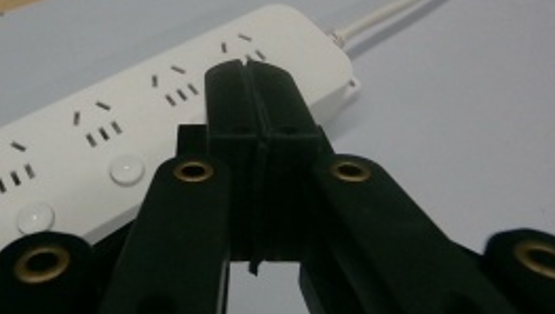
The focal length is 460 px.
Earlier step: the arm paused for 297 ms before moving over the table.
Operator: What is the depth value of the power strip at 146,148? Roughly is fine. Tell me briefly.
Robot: Depth: 198 mm.
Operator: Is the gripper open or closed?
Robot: The gripper is closed, with its two fingertips pressed together.
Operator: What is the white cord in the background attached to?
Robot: The end of the power strip
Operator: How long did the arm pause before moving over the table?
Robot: 297 ms
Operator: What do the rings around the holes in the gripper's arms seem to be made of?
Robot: They seem to be made of a brass-coloured metal.
